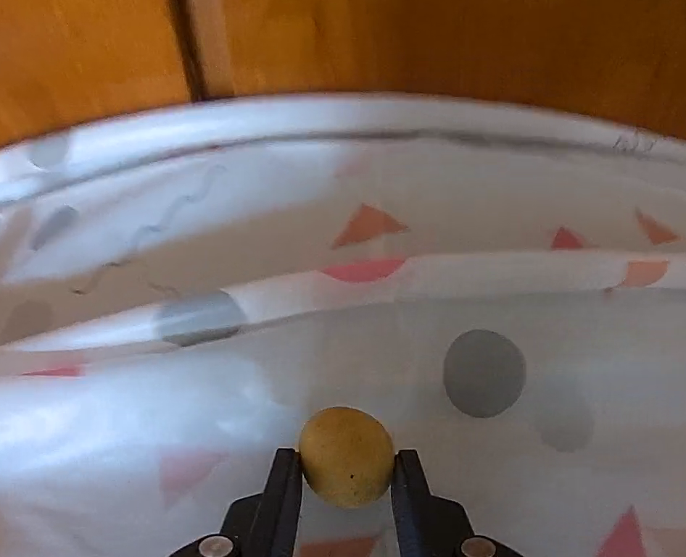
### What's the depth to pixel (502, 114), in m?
Its depth is about 0.222 metres.

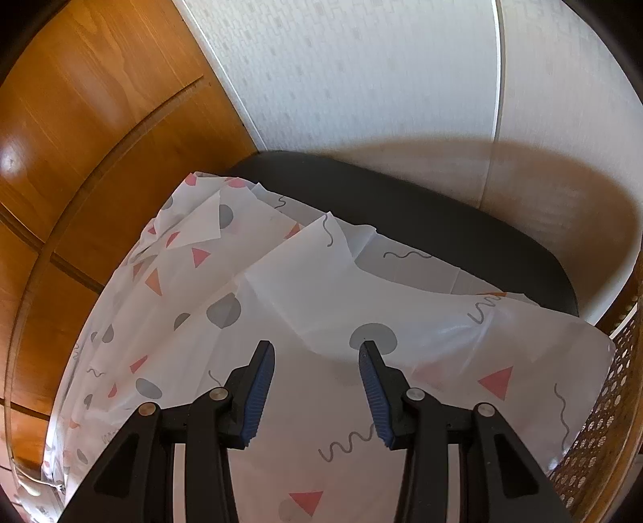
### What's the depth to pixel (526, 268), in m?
Its depth is about 0.167 metres.

